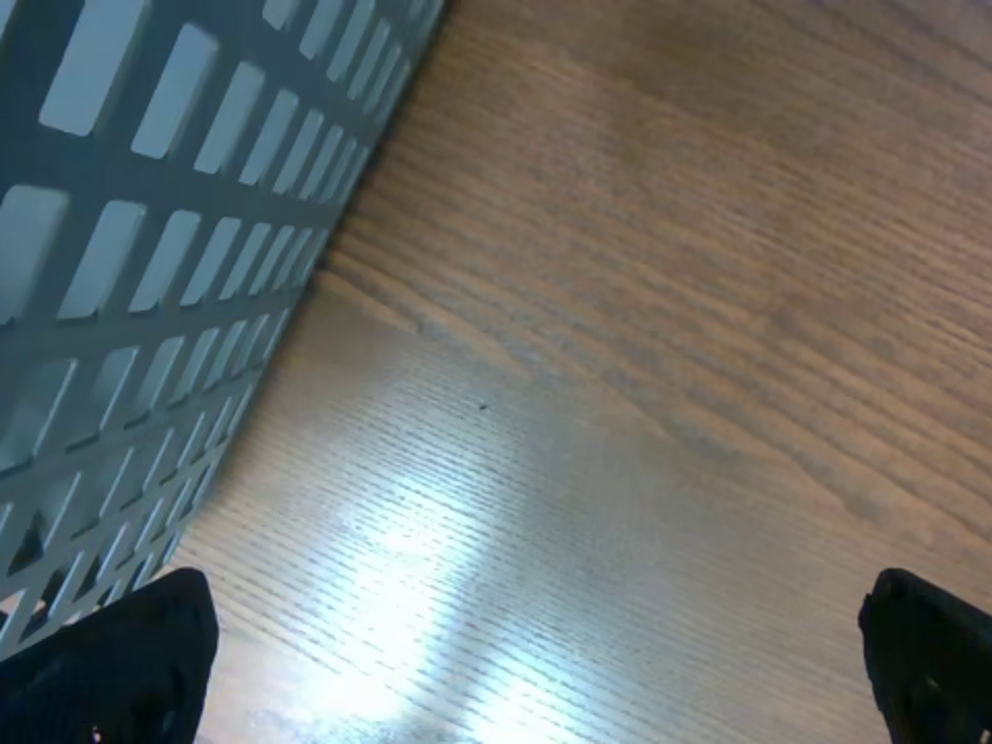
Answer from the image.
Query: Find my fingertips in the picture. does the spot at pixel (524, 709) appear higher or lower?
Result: lower
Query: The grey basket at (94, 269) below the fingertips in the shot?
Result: no
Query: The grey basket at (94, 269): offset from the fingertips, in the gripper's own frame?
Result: 8.7 cm left, 3.2 cm up, 5.8 cm forward
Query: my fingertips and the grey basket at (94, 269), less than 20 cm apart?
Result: yes
